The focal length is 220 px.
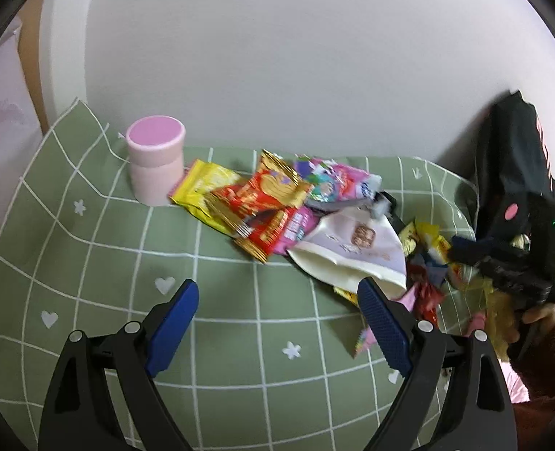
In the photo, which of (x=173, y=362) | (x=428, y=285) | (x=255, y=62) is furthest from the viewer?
(x=428, y=285)

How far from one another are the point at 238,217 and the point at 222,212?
14 mm

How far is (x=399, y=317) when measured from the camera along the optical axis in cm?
7.4

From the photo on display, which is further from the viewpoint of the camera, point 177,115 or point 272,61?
point 177,115

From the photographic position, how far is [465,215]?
275 mm

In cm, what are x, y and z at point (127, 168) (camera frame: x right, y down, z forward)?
(-15.5, -5.8, 18.7)

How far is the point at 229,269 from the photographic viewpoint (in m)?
0.174

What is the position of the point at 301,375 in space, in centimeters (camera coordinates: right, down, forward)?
(1.9, 11.4, 14.2)

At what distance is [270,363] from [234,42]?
268 mm

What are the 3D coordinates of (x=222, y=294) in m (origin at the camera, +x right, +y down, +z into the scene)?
(-0.042, 0.053, 0.160)

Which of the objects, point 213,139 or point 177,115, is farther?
point 213,139

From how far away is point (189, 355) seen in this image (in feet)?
0.413

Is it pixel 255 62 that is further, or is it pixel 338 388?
pixel 255 62

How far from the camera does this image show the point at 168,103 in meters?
0.185

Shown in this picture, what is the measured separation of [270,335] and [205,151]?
196mm

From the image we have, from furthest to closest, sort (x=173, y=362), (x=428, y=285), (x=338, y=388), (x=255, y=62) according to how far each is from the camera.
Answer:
(x=428, y=285), (x=255, y=62), (x=338, y=388), (x=173, y=362)

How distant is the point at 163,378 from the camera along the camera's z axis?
10.9cm

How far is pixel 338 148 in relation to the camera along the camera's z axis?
0.859ft

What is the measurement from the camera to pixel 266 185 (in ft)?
0.607

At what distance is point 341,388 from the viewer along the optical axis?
0.142m

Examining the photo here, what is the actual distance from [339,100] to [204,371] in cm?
27.8

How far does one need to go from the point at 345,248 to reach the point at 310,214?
51mm

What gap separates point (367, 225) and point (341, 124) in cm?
12.3
